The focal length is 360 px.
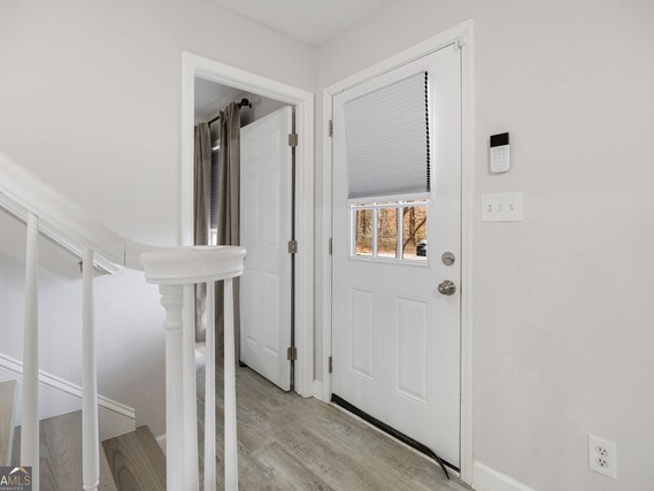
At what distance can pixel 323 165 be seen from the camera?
238 cm

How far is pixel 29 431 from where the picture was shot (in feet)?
1.91

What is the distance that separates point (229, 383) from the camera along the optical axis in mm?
769

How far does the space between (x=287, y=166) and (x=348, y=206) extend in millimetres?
584

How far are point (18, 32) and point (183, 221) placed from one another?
3.27 feet

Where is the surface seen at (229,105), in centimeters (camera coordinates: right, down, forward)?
(-88, -127, 325)

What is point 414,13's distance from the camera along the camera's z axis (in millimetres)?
1875

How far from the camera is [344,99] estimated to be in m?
2.26

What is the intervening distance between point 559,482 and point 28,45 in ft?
9.11

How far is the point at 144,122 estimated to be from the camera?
177cm

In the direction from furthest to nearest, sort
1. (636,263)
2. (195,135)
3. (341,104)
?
1. (195,135)
2. (341,104)
3. (636,263)

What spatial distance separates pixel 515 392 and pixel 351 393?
1.03 meters

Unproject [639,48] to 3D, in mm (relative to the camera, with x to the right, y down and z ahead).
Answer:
(1047, -659, 1210)

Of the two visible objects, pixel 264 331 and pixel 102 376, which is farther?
pixel 264 331

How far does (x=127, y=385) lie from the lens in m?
1.74

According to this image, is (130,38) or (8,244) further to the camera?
(130,38)

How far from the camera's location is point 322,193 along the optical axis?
7.83 feet

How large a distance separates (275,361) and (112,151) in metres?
1.74

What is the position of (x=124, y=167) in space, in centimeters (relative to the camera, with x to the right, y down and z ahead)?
(-97, -37, 172)

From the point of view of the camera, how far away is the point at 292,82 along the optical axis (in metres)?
2.37

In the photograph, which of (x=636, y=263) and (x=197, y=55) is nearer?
(x=636, y=263)

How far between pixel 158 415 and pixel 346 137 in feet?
6.14

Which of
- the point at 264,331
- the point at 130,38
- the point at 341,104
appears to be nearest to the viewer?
the point at 130,38
